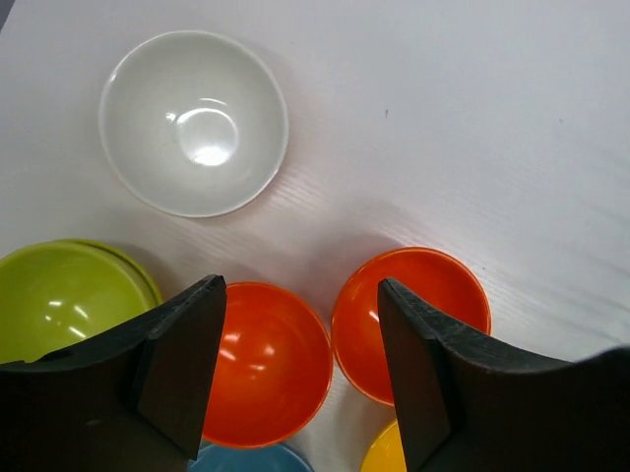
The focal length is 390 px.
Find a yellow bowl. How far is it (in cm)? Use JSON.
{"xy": [384, 457], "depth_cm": 28.7}
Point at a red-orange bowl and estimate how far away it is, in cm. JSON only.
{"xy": [274, 359], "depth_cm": 28.1}
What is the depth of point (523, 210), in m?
0.32
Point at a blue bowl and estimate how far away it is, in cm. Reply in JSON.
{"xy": [279, 457], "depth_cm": 29.5}
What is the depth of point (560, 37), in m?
0.31
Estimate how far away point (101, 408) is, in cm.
6.4
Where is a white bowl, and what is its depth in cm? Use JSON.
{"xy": [193, 122], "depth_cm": 28.2}
